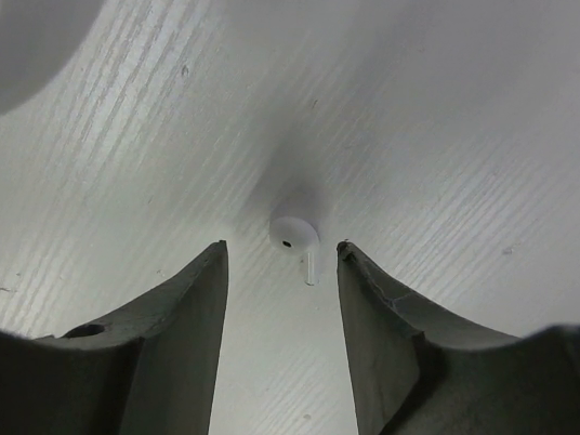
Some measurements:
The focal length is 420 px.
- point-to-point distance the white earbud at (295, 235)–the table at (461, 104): 75 mm
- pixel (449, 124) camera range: 145 mm
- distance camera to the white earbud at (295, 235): 162 mm
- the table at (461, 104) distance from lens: 142 mm
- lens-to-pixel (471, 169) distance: 153 mm
